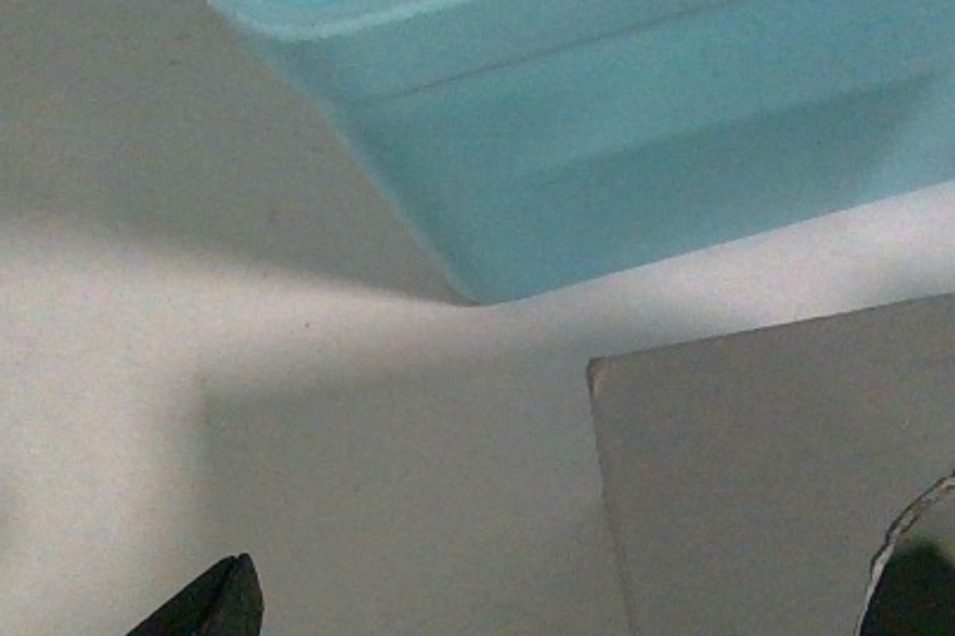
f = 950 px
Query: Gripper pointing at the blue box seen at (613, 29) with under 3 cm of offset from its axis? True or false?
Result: False.
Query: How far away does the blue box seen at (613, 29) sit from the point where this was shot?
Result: 10.7 cm.
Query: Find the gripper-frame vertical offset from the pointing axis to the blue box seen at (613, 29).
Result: 4.9 cm up.
